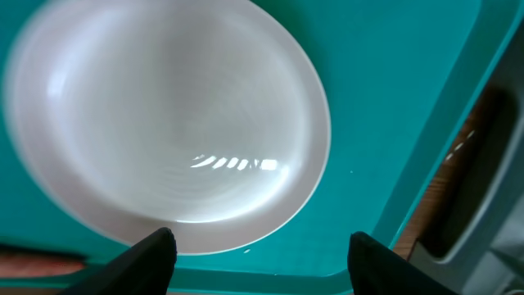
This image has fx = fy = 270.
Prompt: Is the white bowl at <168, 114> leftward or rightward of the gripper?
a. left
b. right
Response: a

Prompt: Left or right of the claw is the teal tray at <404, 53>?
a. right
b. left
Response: a

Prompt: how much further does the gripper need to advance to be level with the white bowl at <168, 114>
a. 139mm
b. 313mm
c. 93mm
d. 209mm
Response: c

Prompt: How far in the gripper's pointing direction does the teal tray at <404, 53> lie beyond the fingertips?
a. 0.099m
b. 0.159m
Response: a

